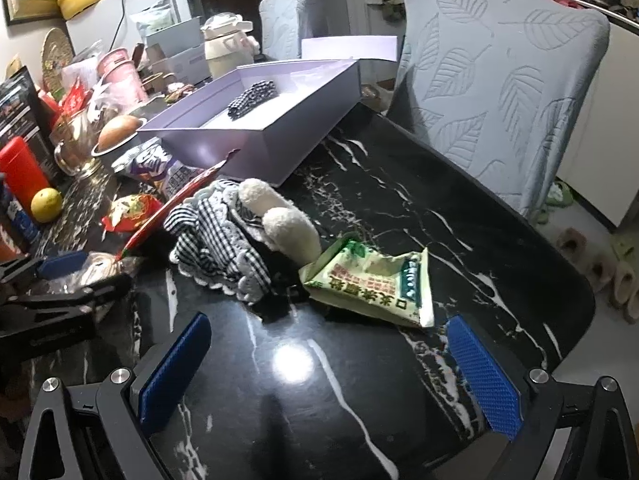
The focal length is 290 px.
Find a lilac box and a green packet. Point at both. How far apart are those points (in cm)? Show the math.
Lilac box: at (276, 136), depth ~ 23.6 cm
Green packet: at (363, 281), depth ~ 15.7 cm
Gap across the image ~ 12.4 cm
Depth gap = 23.6 - 15.7 = 7.9 cm
Distance = sqrt(gap across the image**2 + depth gap**2) = sqrt(12.4**2 + 7.9**2) = 14.7 cm
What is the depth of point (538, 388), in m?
0.057
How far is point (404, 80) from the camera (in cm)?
56.1
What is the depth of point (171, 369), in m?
0.074
